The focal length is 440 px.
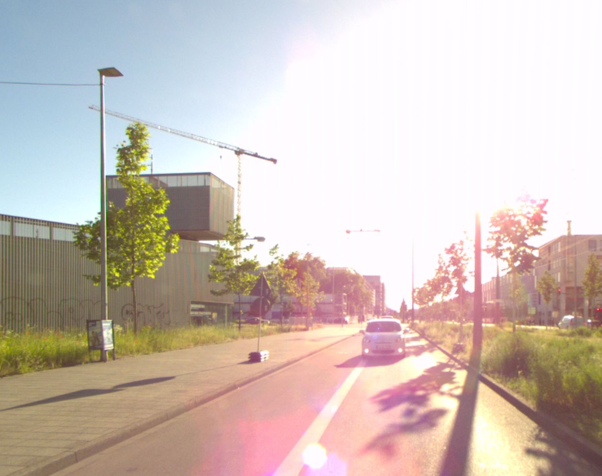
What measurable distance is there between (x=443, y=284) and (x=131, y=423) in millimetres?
27039

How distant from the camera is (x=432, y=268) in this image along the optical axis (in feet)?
103

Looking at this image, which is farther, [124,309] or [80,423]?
[124,309]

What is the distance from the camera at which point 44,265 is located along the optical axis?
78.5 ft

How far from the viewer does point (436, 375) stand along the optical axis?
11.3 m

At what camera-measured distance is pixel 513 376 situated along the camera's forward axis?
30.4 ft

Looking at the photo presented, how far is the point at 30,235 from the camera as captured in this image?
76.6 feet

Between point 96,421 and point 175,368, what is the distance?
641 centimetres

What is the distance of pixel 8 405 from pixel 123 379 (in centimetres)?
306

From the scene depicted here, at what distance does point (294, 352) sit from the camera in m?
19.2

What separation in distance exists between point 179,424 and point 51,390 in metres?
4.14

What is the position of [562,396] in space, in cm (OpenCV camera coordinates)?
(381, 225, 552)

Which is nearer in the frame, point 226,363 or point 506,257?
point 506,257

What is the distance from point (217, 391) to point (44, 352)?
617 cm

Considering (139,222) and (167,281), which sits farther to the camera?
(167,281)

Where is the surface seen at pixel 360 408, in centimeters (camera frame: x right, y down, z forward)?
(110, 308, 757)

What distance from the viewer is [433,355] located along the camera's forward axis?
56.1ft

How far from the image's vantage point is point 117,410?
7939mm

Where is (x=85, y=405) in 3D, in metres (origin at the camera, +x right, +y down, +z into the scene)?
(-3.81, 3.07, 8.48)

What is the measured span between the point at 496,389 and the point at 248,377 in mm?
6562

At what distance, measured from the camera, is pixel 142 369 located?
13.3 meters

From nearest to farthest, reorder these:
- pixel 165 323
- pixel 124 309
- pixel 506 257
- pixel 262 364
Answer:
pixel 506 257, pixel 262 364, pixel 124 309, pixel 165 323

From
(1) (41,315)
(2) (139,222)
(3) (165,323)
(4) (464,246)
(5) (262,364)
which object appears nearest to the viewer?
(5) (262,364)
